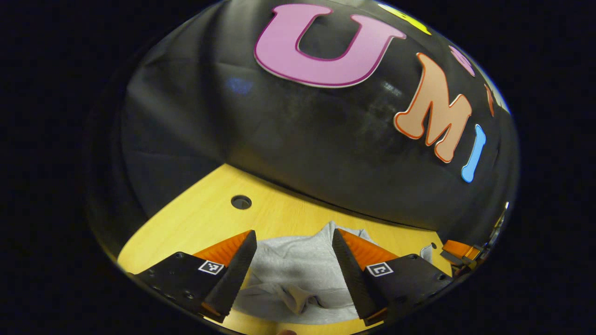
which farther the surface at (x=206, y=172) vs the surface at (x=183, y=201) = the surface at (x=206, y=172)
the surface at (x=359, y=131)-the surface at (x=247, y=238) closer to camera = the surface at (x=247, y=238)
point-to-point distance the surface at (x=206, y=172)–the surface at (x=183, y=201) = 0.156 m
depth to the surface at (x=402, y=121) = 0.270 m
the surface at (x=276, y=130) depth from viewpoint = 0.319 m
